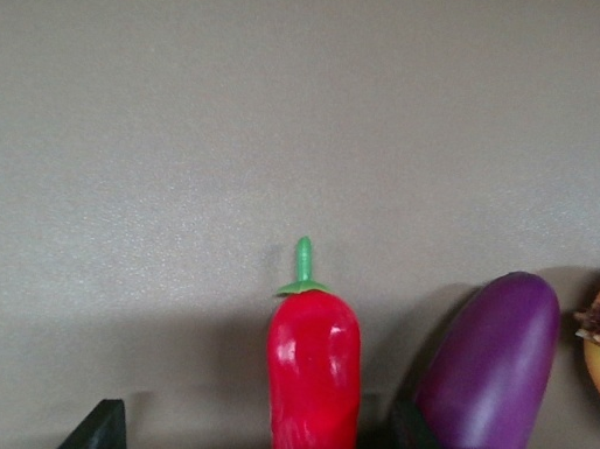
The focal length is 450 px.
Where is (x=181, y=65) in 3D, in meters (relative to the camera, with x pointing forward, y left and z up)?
(0.177, 0.046, 0.062)

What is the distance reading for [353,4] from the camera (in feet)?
0.641

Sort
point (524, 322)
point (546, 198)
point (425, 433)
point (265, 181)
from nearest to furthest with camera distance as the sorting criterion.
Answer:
point (425, 433), point (524, 322), point (265, 181), point (546, 198)

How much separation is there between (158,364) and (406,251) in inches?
4.13

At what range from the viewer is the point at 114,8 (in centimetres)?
17.6

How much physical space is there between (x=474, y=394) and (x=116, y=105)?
0.163 m

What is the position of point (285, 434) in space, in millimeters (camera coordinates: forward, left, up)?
(141, 5, -67)

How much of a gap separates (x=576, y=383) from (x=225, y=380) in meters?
0.146

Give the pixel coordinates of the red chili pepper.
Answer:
(314, 398)

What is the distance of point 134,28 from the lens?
0.577 ft

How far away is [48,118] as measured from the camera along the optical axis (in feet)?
0.541

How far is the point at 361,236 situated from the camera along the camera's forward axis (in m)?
0.181

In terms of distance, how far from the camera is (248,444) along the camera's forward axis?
0.530ft

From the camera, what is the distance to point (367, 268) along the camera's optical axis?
7.08 inches

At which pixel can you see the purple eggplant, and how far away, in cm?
(490, 379), 14.6 cm

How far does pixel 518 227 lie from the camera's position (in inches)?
7.68

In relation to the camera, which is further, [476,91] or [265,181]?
[476,91]

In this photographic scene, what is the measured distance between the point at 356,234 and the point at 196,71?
0.090 meters

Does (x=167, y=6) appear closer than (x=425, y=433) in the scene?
No
